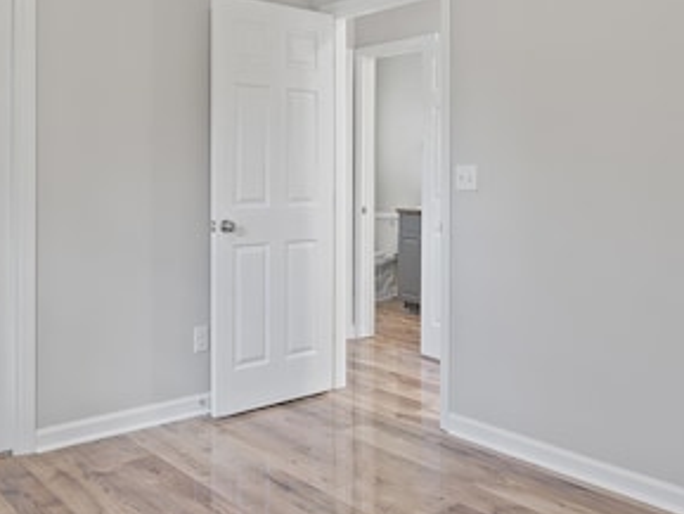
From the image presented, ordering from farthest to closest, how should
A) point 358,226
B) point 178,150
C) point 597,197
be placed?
point 358,226 > point 178,150 > point 597,197

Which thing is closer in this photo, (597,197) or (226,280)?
(597,197)

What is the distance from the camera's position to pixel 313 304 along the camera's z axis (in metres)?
3.96

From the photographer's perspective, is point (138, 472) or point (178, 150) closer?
point (138, 472)

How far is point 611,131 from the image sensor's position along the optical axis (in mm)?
2864

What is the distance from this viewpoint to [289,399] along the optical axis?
3903 millimetres

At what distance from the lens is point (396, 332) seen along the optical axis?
5.66 metres

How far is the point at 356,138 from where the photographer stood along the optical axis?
5091 mm

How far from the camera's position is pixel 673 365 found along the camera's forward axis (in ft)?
9.13

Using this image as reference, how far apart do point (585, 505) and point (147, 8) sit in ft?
8.95

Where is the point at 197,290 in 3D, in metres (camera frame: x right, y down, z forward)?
(-0.73, 0.16, 3.65)

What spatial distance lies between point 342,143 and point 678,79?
1.78 m

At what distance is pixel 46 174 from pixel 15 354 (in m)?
0.76

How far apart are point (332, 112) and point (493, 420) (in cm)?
174

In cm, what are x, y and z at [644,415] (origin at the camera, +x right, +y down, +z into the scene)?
(108, 56, 287)

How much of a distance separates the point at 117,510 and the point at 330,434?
3.66ft

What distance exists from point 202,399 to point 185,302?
0.49 meters

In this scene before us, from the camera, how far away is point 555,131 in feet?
9.94

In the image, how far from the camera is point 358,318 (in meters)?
5.40

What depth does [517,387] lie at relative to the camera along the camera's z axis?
3262 mm

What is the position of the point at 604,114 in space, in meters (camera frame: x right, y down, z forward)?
(0.99, -0.55, 2.88)

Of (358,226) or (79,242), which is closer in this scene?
(79,242)

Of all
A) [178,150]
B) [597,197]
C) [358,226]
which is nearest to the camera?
[597,197]
